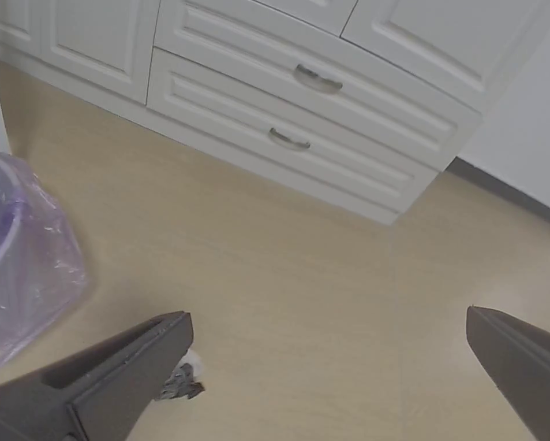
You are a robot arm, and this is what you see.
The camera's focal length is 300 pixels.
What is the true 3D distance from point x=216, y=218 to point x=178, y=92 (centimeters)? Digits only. 33.1
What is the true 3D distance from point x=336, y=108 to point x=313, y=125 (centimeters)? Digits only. 7.5
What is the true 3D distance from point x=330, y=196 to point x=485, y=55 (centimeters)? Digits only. 55.0
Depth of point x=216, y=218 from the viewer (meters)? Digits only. 0.725
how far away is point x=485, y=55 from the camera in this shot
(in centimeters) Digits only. 46.6
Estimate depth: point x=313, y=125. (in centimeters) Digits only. 69.1
